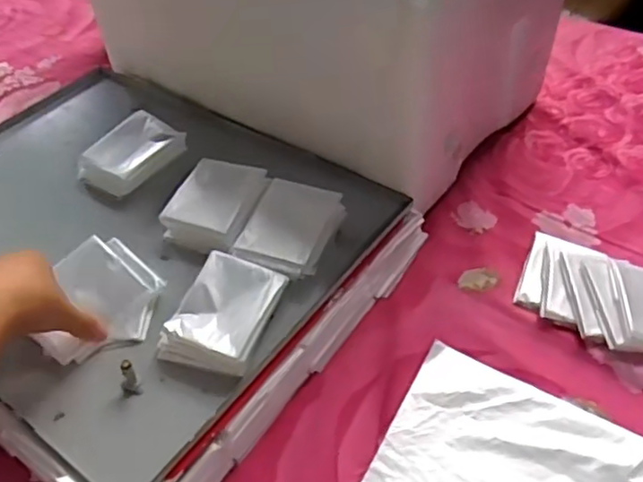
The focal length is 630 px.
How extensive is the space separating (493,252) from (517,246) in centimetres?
2.3

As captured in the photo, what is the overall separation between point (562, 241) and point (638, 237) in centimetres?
7.8

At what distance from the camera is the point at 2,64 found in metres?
0.852

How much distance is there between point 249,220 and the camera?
53.2cm

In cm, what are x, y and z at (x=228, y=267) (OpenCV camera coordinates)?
(-7.2, 2.0, 49.1)

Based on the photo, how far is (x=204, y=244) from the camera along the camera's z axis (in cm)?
52.6

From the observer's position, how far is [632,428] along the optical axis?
458 millimetres

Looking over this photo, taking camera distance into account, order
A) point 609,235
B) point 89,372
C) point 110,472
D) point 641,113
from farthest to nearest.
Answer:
point 641,113 → point 609,235 → point 89,372 → point 110,472

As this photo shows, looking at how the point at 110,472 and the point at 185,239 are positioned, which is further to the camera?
the point at 185,239

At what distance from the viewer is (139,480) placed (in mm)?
401

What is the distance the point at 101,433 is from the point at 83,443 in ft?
0.041

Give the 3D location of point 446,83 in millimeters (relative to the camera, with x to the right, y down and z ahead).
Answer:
(100, -126, 507)

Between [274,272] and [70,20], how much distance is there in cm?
65.5

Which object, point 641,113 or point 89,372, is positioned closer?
point 89,372

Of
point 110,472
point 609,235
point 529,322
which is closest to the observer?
point 110,472

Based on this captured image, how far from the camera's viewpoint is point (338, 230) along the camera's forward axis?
54.3 cm

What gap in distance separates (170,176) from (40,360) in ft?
0.700

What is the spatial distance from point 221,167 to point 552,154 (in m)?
0.343

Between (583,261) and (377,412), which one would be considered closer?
(377,412)

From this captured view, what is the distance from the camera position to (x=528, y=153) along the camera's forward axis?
0.667m

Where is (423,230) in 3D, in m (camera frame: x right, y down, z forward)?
(0.096, -0.010, 0.595)

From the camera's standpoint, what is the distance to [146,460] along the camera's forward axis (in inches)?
16.23

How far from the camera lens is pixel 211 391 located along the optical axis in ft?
1.480
